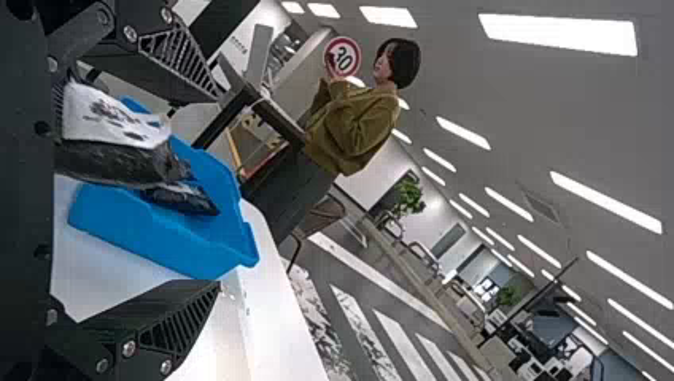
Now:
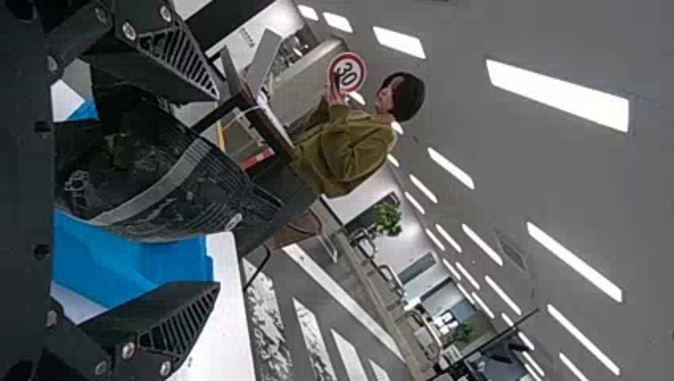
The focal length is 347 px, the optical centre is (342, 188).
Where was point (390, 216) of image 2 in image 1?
[411, 193]
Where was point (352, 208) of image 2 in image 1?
[372, 193]
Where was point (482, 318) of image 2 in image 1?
[522, 278]
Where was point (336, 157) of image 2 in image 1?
[343, 132]
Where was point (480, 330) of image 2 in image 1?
[523, 291]
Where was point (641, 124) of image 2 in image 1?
[651, 45]
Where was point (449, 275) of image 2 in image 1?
[481, 242]
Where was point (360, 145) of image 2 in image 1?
[364, 117]
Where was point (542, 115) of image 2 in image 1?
[546, 58]
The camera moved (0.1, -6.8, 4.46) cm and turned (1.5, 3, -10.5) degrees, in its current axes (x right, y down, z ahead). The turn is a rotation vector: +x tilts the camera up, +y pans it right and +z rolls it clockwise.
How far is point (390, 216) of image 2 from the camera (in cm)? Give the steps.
Match in image 1: (411, 193)
Lens distortion: small
Corrected for the turn = (411, 193) rotated by (-1.5, -3, 10.5) degrees = (390, 213)
Shift in y = 213 - 216 = -3 px, too small to triangulate
Depth by eye ≈ 755.7 cm
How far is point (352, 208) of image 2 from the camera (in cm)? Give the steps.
Match in image 1: (372, 193)
Lens distortion: small
Corrected for the turn = (372, 193) rotated by (-1.5, -3, 10.5) degrees = (352, 206)
Shift in y = 206 - 208 = -2 px, too small to triangulate
Depth by eye ≈ 778.4 cm
